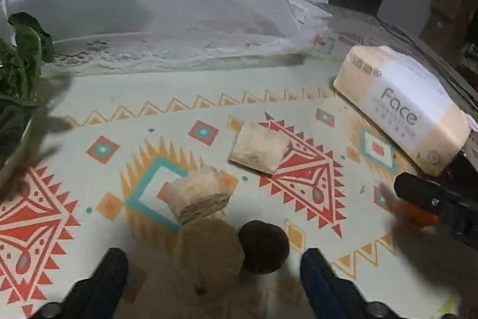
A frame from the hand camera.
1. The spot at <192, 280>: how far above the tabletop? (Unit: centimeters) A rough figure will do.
It's 2 centimeters up.
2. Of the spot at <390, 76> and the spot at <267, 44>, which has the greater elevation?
The spot at <390, 76> is higher.
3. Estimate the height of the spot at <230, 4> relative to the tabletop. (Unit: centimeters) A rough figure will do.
It's 5 centimeters up.
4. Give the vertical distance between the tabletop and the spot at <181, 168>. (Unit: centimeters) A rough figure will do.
Its height is 0 centimeters.
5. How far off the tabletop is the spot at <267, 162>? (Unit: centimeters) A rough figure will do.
Its height is 2 centimeters.
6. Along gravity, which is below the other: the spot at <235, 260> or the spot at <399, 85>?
It's the spot at <235, 260>.
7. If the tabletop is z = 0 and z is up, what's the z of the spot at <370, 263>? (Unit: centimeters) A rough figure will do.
It's 0 centimeters up.
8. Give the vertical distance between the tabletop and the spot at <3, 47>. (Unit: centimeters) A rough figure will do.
It's 6 centimeters up.
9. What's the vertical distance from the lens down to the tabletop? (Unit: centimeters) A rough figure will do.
It's 14 centimeters up.
